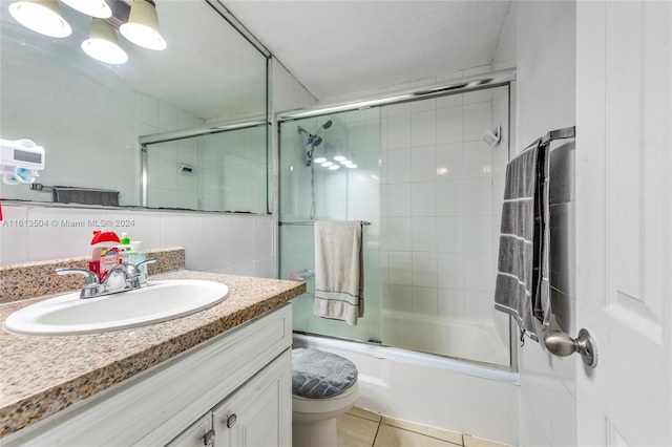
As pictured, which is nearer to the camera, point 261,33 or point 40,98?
point 40,98

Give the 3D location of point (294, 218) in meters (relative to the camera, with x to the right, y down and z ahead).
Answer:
(-0.29, -0.03, 1.83)

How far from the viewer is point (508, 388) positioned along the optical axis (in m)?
1.22

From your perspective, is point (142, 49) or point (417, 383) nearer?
point (142, 49)

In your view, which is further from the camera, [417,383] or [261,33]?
[261,33]

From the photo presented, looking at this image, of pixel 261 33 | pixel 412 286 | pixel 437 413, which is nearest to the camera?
pixel 437 413

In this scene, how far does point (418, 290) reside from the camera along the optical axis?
2238 mm

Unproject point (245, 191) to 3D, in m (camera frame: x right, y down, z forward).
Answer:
(-0.55, -0.20, 1.58)

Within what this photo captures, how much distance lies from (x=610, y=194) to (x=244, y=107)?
5.52 feet

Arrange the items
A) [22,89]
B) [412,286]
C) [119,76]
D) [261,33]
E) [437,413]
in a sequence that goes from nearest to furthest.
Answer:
1. [22,89]
2. [119,76]
3. [437,413]
4. [261,33]
5. [412,286]

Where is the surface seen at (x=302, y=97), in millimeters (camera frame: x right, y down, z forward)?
(-288, -1101, 2260)

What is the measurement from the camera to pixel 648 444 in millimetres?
299

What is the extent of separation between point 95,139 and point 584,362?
1.41m

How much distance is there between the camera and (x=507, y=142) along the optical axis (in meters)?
1.43

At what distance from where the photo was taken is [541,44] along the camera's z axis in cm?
94

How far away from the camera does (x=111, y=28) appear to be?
91cm

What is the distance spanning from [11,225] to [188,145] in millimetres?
663

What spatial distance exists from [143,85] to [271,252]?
44.1 inches

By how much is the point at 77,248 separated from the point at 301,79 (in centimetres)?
193

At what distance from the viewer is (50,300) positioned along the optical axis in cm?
65

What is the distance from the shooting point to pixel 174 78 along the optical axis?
3.82 feet

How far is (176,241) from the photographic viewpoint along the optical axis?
112cm

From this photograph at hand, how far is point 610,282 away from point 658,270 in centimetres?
10
